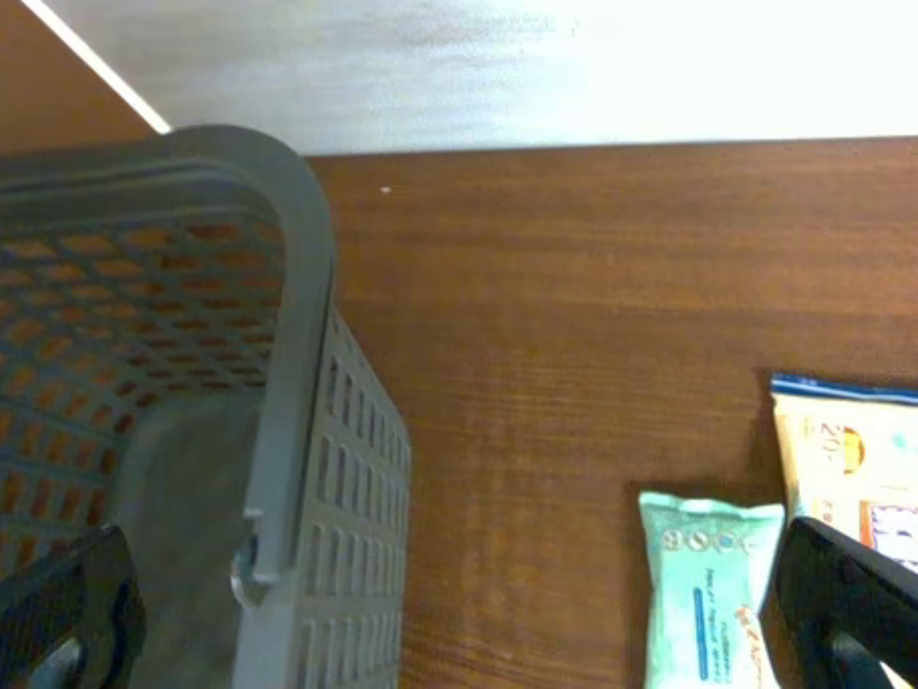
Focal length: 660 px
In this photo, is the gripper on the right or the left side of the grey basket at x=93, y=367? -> right
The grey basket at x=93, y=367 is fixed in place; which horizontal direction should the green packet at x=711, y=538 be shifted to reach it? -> left
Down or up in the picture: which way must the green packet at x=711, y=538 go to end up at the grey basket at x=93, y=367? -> up
